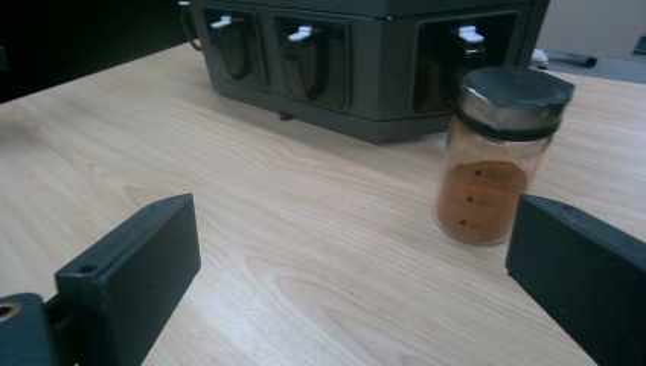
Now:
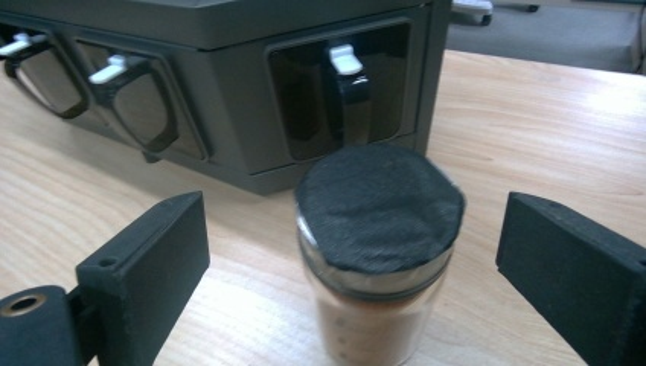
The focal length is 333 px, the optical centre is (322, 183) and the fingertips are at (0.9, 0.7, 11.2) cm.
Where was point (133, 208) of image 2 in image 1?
[277, 145]
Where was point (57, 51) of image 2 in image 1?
[248, 28]
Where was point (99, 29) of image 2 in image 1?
[294, 8]
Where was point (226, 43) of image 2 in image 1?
[396, 14]
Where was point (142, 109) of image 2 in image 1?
[308, 67]
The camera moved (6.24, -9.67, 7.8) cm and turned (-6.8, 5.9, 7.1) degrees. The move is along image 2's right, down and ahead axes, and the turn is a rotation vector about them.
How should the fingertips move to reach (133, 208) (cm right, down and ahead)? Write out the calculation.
In image 1: (277, 145)
Lens distortion: small
Corrected for the turn = (277, 145) rotated by (6.8, -5.9, -7.1) degrees = (233, 111)
Parallax in x = 233 - 133 = 100 px
Pixels from centre = 233 - 322 = -89 px
Depth = (focal length · move right - pixels from centre · move ahead) / parallax = (333 · 6.24 - (-89) · 7.8) / 100 = (2077.92 - (-694.2)) / 100 = 2772.12 / 100 = 27.7 cm
Right of the camera ≈ -15.9 cm
Down from the camera ≈ 2.1 cm
Offset = (right, down, depth) - fingertips = (-15.9, 2.1, 27.7) - (0.9, 0.7, 11.2) = (-16.8, 1.4, 16.5) cm
Between the fingers? no
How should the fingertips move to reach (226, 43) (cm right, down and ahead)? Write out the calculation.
In image 1: (396, 14)
Lens distortion: small
Corrected for the turn = (396, 14) rotated by (6.8, -5.9, -7.1) degrees = (340, -42)
Parallax in x = 340 - 226 = 114 px
Pixels from centre = 340 - 322 = 18 px
Depth = (focal length · move right - pixels from centre · move ahead) / parallax = (333 · 6.24 - 18 · 7.8) / 114 = (2077.92 - 140.4) / 114 = 1937.52 / 114 = 17.0 cm
Right of the camera = (x - centre x) · depth / focal length = (226 - 322) · 17.0 / 333 = -4.9 cm
Down from the camera = (y - centre y) · depth / focal length = (43 - 183) · 17.0 / 333 = -7.1 cm
Offset = (right, down, depth) - fingertips = (-4.9, -7.1, 17.0) - (0.9, 0.7, 11.2) = (-5.8, -7.8, 5.8) cm
Between the fingers? no
